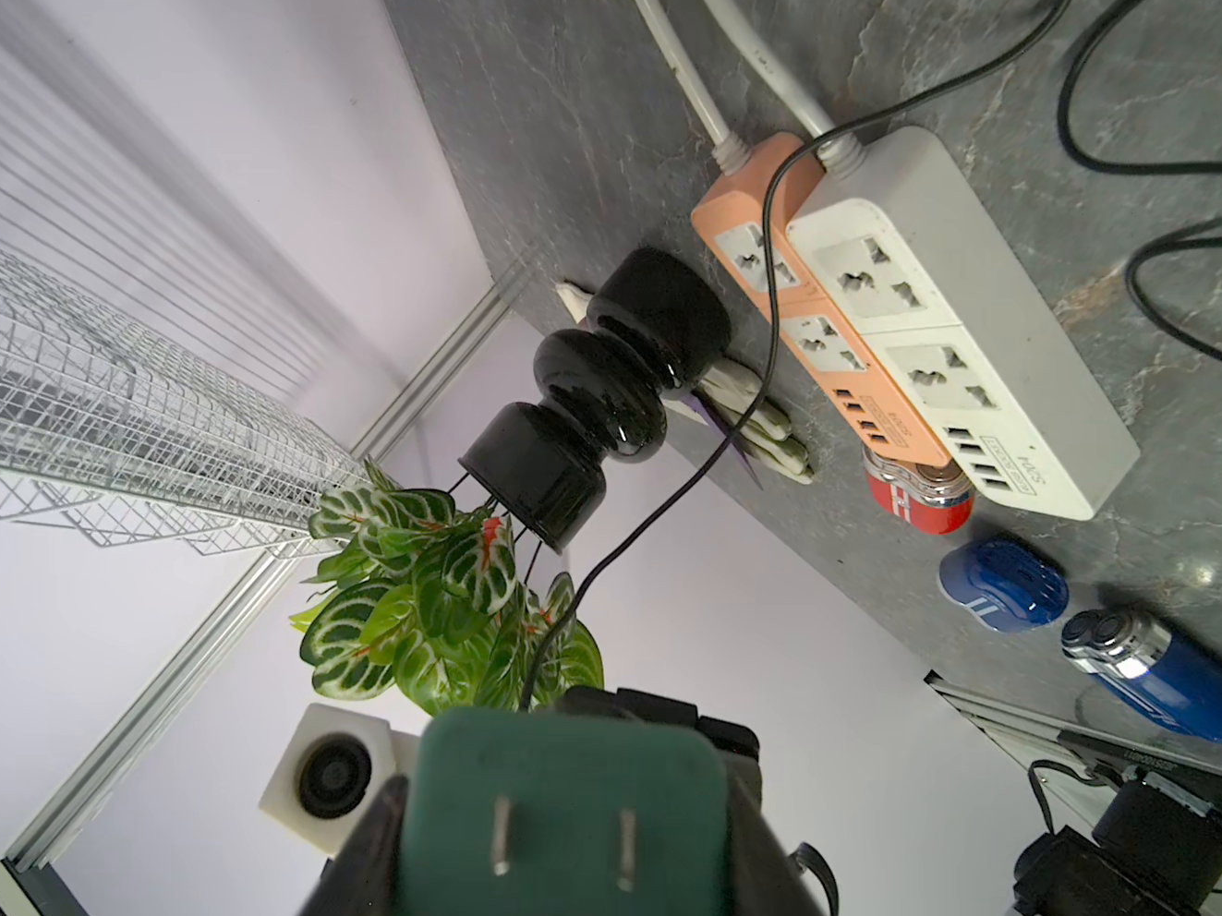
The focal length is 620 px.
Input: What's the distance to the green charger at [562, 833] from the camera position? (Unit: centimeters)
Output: about 7.5 cm
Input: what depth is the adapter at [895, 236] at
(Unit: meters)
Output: about 0.203 m
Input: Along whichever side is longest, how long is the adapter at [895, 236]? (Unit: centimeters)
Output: about 15.3 cm
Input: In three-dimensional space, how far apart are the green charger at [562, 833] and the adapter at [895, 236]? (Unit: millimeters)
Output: about 202 mm
